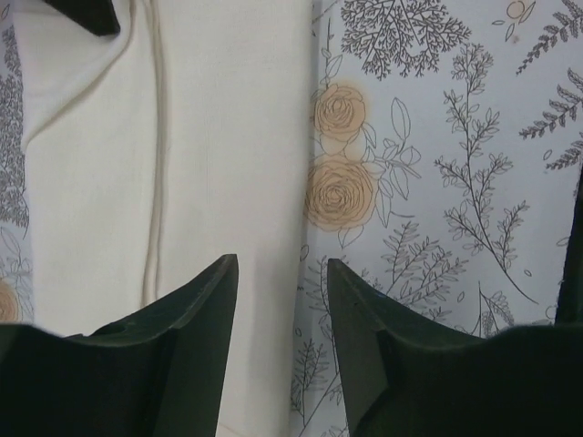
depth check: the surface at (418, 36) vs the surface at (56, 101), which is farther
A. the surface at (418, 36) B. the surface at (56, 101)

B

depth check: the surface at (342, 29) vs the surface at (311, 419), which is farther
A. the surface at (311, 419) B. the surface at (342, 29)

A

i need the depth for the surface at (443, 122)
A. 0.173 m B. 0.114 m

A

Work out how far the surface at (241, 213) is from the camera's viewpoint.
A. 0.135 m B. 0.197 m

B

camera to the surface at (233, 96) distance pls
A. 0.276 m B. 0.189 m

B

